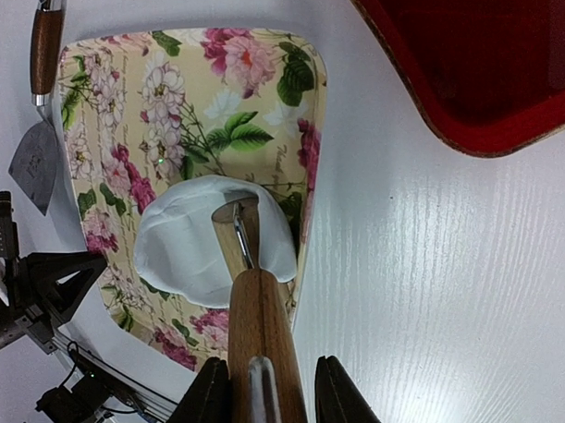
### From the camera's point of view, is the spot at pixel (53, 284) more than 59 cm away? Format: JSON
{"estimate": false}

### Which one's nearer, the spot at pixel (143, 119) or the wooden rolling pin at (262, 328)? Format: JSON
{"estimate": "wooden rolling pin at (262, 328)"}

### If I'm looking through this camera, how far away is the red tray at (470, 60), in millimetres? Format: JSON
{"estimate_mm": 107}

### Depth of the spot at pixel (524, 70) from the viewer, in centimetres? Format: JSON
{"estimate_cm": 9.8}

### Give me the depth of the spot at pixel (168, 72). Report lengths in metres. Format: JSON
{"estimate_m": 0.166}

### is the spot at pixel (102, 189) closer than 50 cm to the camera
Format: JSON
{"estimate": true}

